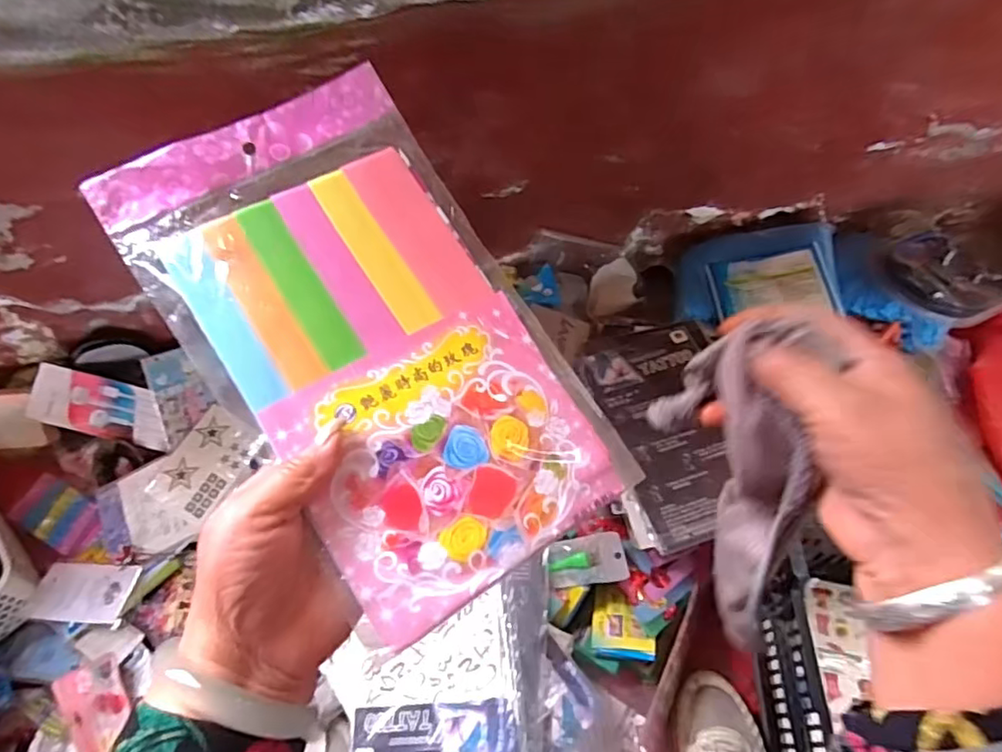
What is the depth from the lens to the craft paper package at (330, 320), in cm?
31.5
